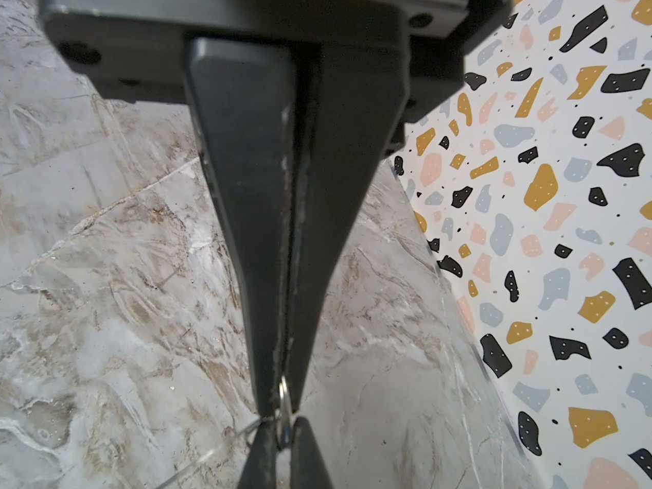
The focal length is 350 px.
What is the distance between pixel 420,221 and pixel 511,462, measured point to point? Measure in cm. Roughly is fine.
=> About 40 centimeters
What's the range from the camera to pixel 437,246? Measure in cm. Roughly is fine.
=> About 68 centimeters
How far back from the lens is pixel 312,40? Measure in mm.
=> About 64 millimeters
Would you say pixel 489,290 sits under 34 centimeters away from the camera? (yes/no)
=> No
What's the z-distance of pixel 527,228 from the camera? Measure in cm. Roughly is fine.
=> About 56 centimeters
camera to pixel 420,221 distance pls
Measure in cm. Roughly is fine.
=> About 72 centimeters
